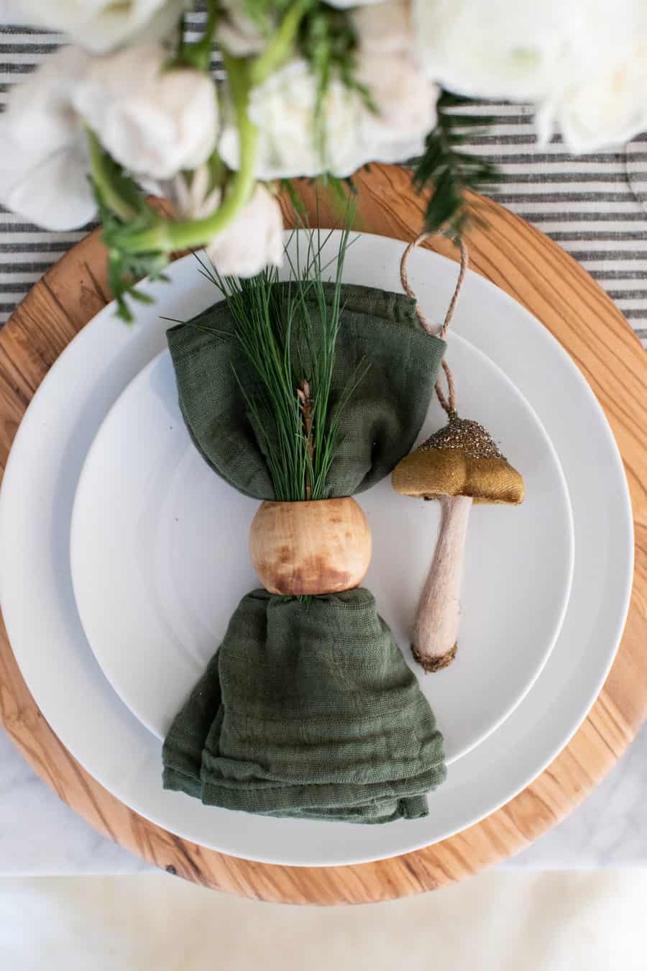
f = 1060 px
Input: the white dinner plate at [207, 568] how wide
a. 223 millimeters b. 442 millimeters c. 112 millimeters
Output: a
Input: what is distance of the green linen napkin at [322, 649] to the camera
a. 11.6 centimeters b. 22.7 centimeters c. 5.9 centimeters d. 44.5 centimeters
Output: d
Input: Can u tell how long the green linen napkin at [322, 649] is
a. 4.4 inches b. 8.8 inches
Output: b
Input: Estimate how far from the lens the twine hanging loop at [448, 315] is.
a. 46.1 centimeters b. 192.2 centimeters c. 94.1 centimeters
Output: a
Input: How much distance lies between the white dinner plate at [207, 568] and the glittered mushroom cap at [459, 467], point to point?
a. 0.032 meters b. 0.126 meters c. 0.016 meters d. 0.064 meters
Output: b
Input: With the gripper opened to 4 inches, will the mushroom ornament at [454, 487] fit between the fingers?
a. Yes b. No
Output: a
